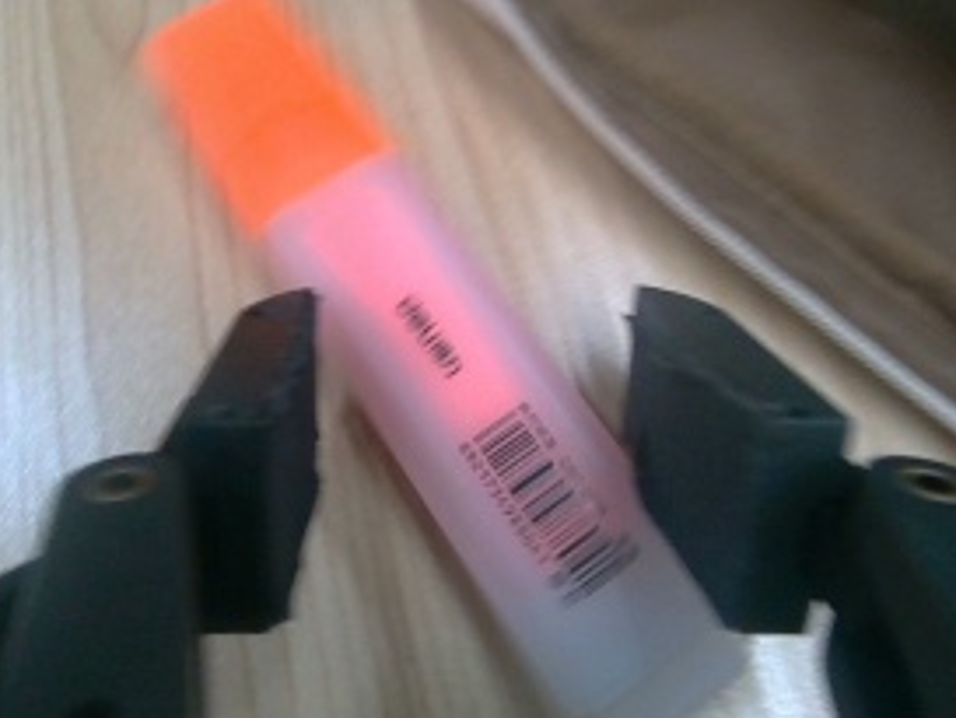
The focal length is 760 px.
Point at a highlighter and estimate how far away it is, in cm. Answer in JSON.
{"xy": [509, 457], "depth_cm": 9.4}
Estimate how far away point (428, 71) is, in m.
0.13
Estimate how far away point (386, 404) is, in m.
0.10
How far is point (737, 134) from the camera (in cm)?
11.7
